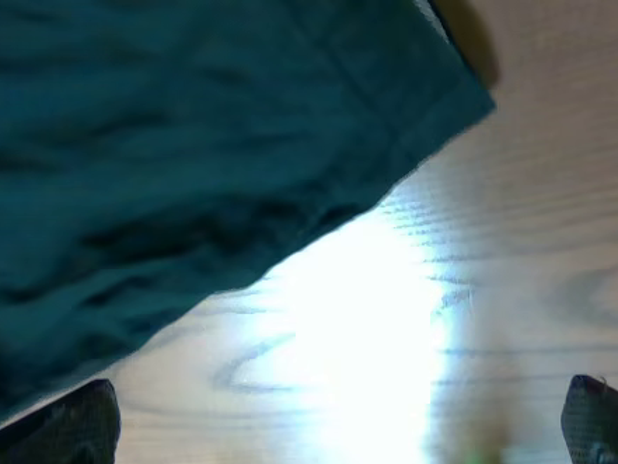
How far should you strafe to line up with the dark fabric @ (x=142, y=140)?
10.7 cm to the left
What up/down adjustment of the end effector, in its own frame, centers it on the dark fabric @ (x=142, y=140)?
2.3 cm up
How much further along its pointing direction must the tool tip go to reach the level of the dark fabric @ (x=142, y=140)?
17.7 cm
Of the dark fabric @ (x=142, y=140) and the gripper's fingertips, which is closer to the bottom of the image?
the gripper's fingertips
